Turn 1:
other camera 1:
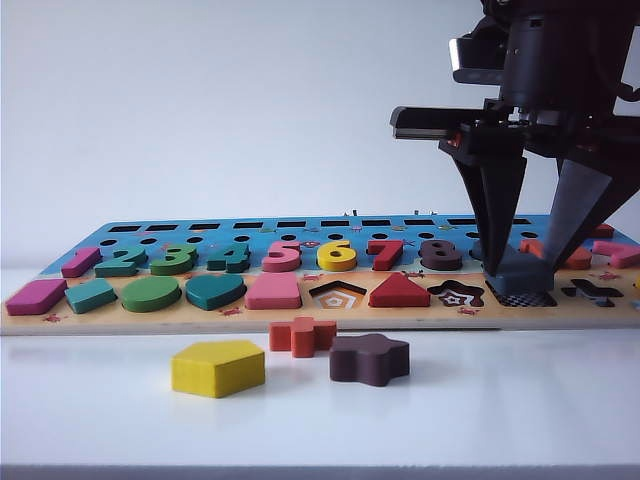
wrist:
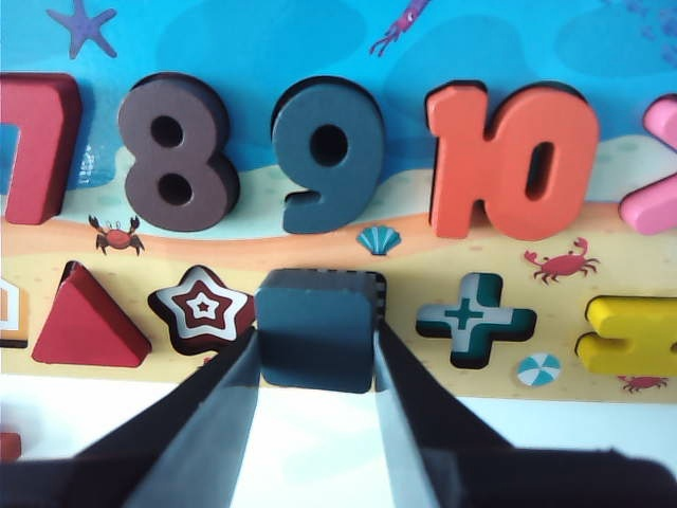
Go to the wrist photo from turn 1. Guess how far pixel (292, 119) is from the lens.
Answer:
Roughly 115 mm.
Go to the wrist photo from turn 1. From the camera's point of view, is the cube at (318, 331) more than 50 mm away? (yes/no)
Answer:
yes
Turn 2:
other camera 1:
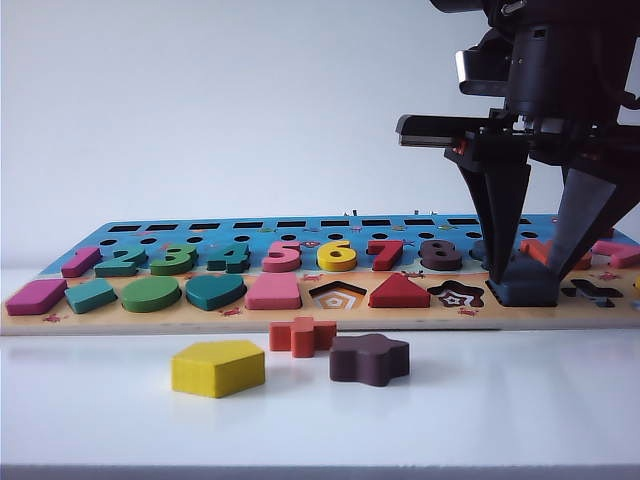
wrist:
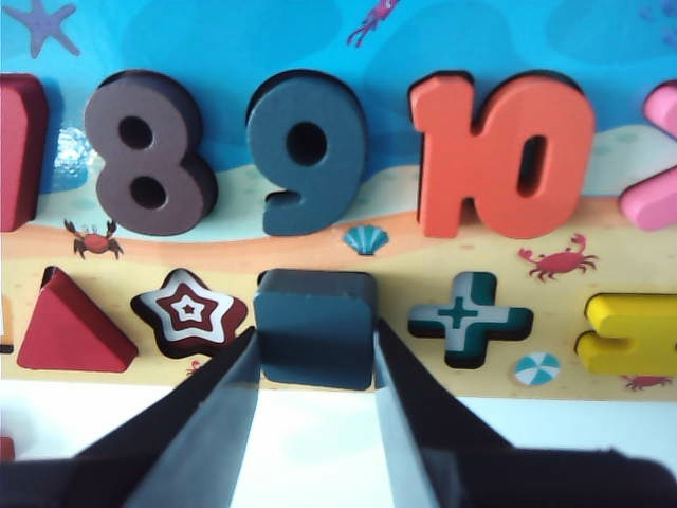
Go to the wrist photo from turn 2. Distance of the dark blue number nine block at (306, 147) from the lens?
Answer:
The depth is 115 mm.
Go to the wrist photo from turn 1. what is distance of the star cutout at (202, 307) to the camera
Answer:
Its depth is about 154 mm.
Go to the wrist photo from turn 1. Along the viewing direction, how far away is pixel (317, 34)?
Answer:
113 mm.
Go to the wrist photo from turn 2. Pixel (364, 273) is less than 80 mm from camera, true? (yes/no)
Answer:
no
